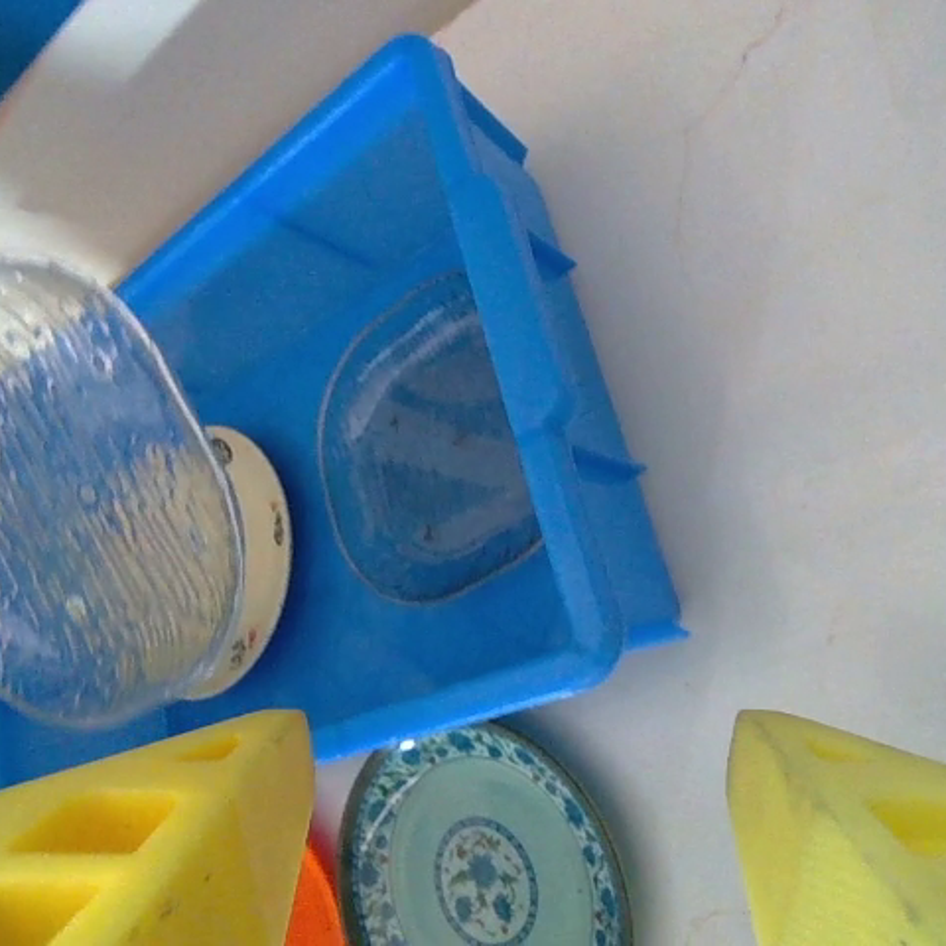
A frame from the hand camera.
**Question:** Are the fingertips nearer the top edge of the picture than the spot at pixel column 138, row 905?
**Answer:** yes

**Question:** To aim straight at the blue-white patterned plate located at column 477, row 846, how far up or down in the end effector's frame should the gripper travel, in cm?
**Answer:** down by 22

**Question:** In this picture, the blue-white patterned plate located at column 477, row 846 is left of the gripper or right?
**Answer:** left

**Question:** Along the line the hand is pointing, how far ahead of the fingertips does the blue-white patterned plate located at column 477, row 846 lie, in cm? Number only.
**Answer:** 16

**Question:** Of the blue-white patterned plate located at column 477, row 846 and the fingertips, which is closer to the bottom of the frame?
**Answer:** the blue-white patterned plate located at column 477, row 846

